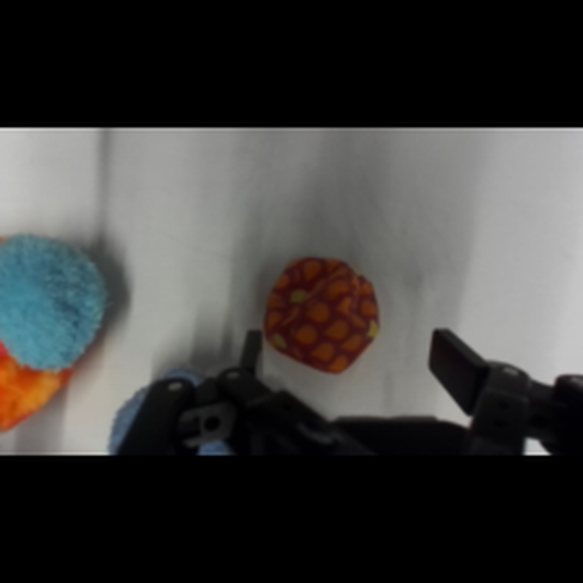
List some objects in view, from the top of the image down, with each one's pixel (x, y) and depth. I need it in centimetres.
light blue fuzzy ball: [53, 300]; 15.7 cm
orange fabric object: [324, 316]; 15.9 cm
orange fabric object: [24, 391]; 15.8 cm

